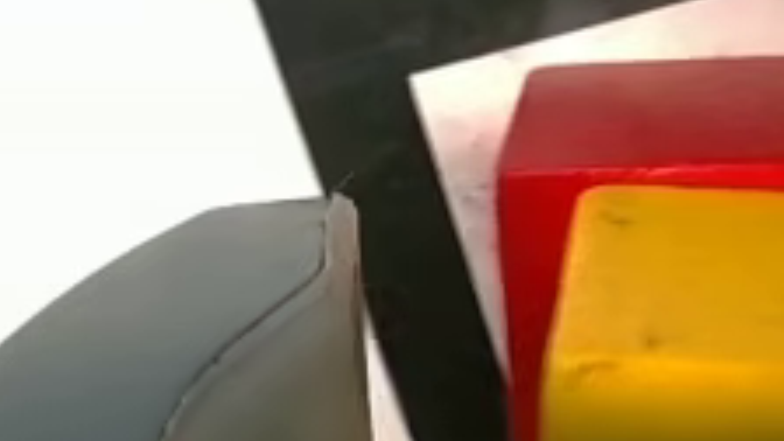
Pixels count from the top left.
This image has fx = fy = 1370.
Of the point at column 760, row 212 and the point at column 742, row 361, the point at column 742, row 361 is higher.
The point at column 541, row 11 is 0.0 centimeters above the table.
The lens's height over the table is 18.3 centimeters.
